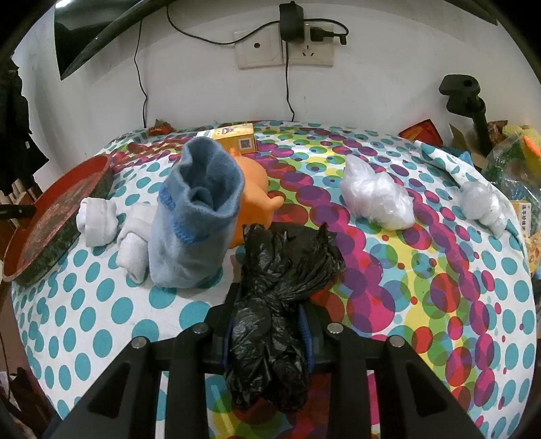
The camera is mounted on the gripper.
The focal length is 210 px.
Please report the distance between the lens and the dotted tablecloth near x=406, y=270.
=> 12.9 centimeters
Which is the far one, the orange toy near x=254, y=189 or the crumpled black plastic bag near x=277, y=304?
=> the orange toy
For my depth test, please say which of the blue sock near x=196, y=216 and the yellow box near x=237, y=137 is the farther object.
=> the yellow box
